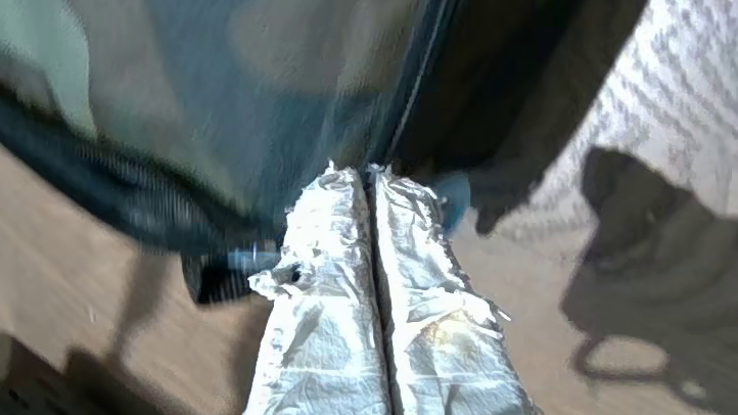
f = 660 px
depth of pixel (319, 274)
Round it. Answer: 9 centimeters
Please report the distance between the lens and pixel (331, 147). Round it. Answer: 17 centimeters
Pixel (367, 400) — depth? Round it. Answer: 8 centimeters
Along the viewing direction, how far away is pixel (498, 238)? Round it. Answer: 33 centimeters
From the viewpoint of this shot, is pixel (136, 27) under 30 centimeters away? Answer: Yes
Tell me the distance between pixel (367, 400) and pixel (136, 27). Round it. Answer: 15 centimeters
